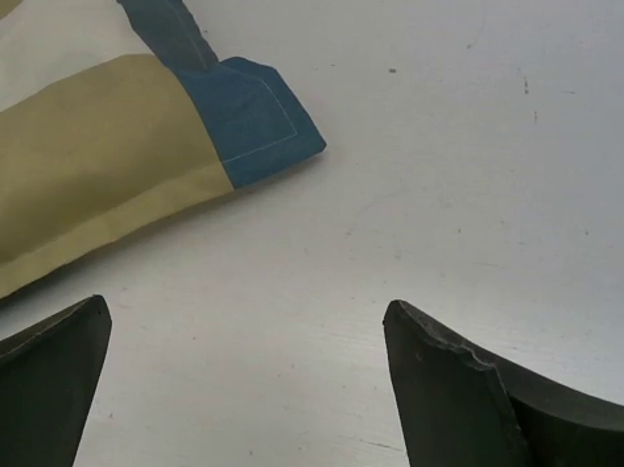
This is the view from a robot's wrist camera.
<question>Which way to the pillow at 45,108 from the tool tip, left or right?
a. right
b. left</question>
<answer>b</answer>
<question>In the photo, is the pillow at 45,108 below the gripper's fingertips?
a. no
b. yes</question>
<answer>a</answer>
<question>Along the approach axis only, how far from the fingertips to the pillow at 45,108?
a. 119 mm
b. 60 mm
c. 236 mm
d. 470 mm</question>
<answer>c</answer>
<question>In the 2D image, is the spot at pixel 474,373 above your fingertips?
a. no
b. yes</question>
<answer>a</answer>
